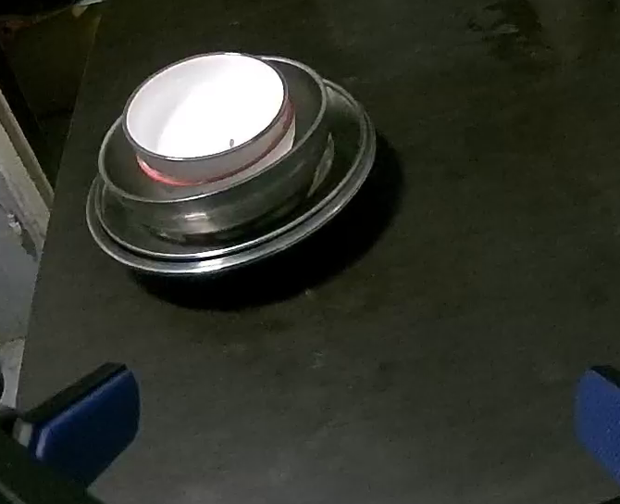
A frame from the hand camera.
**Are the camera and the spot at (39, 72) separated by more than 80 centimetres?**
Yes.

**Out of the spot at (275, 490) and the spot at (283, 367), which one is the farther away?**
The spot at (283, 367).

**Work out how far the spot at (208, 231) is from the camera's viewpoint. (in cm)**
About 32 centimetres.

